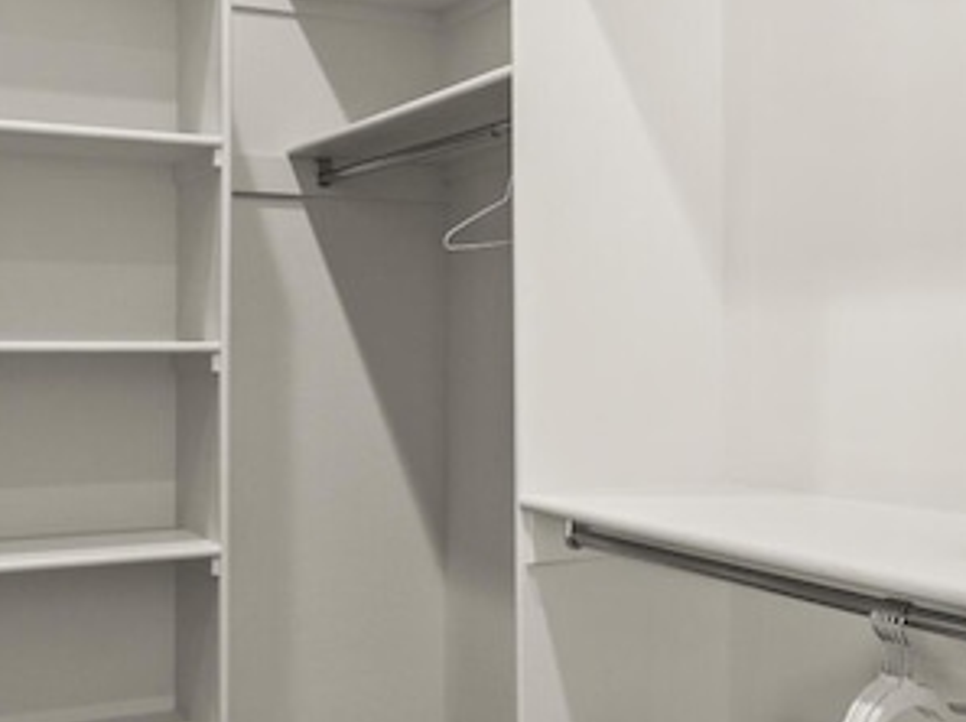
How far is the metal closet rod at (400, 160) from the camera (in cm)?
310.2
